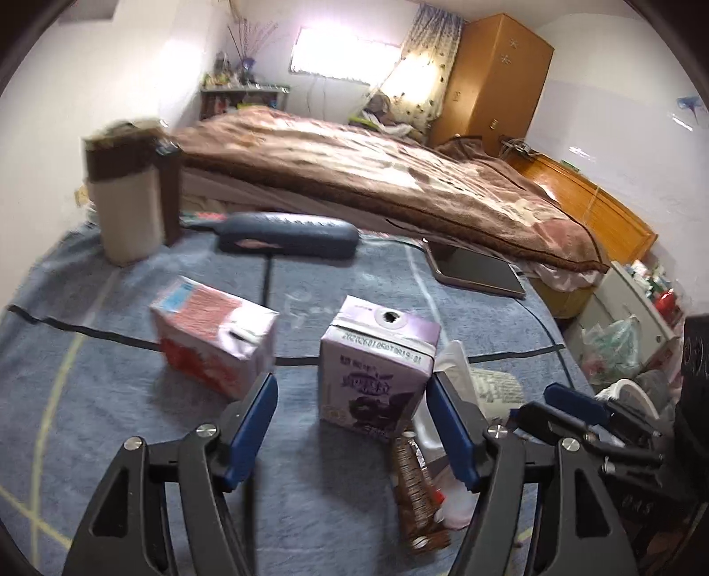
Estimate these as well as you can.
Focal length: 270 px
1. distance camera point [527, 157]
That's 1457 millimetres.
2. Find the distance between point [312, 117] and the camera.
2144 millimetres from the camera.
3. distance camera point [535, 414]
Its depth is about 118 millimetres.
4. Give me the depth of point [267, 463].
Roughly 128 millimetres.
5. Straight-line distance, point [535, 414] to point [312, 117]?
That's roughly 2795 millimetres.
